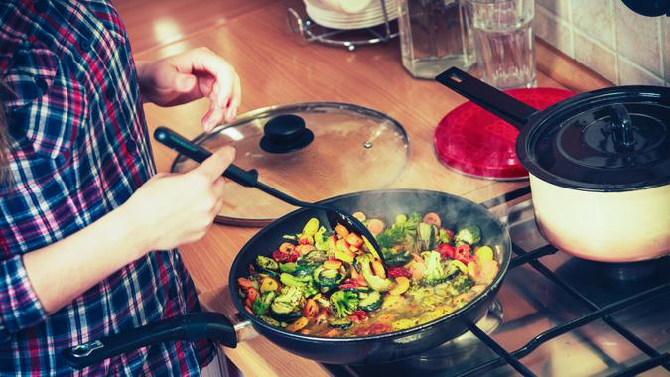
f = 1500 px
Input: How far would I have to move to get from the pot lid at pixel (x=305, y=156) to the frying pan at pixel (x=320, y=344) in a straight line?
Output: Looks like 48 centimetres.
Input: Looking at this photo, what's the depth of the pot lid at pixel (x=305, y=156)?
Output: I'd estimate 178 centimetres.
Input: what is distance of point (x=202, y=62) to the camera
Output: Estimated at 164 centimetres.
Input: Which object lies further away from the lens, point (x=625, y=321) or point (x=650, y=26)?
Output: Point (x=650, y=26) lies farther out.
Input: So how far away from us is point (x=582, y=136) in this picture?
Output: Around 141 centimetres.
